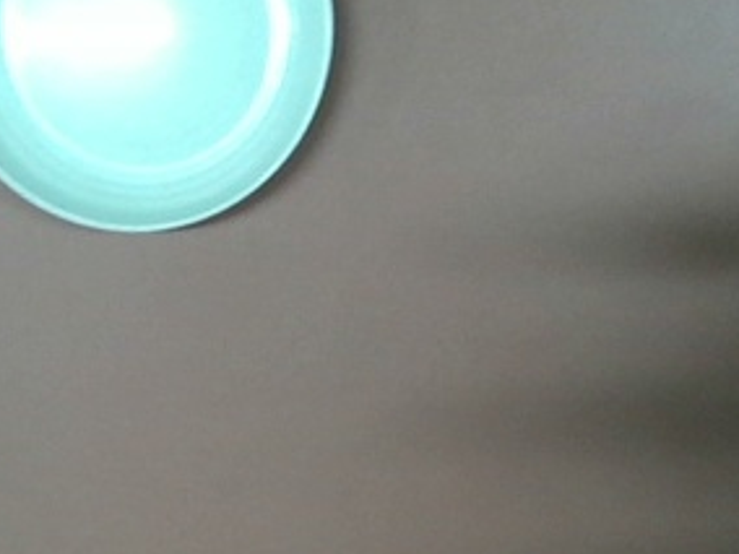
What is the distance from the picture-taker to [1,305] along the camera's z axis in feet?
1.792

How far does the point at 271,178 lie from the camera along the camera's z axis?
21.28 inches

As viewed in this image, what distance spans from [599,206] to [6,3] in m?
0.324

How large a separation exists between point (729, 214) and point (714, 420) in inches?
4.48

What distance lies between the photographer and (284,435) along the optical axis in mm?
563

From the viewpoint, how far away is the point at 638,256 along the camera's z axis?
554 millimetres

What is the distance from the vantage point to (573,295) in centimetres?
55.6

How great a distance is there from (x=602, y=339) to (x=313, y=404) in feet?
0.533

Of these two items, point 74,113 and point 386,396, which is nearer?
point 74,113

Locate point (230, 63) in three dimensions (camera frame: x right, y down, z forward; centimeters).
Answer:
(-7.2, -10.8, 52.5)

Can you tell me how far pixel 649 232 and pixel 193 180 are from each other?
9.55 inches

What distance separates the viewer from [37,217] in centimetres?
54.0

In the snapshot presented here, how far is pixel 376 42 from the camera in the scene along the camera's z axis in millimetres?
532

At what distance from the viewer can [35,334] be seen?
549 millimetres

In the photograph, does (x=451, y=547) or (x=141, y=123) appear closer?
(x=141, y=123)

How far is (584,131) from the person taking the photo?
543 millimetres

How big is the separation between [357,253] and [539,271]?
3.88 inches

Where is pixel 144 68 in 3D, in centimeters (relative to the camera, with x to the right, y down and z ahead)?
(-11.6, -10.6, 52.4)

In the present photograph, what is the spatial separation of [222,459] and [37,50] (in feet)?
0.787

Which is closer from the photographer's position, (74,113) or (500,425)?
(74,113)

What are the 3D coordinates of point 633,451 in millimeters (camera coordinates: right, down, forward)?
(148, 99, 571)
